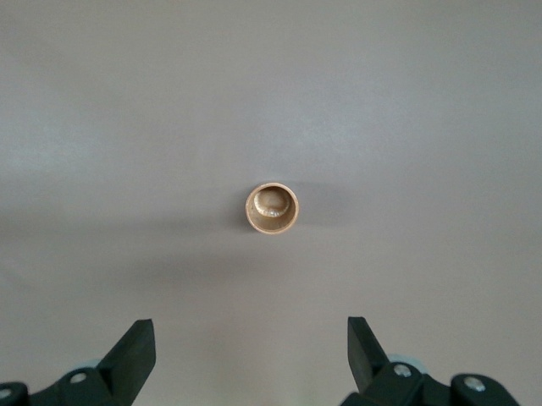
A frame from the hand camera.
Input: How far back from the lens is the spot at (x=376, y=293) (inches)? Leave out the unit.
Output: 25.6
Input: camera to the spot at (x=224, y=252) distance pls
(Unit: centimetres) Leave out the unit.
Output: 64.2
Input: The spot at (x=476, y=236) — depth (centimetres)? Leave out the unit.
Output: 63.4
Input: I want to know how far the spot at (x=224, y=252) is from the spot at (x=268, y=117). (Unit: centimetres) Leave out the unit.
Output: 27.1
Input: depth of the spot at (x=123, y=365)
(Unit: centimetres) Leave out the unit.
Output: 12.2
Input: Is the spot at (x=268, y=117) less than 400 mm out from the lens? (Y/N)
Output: N
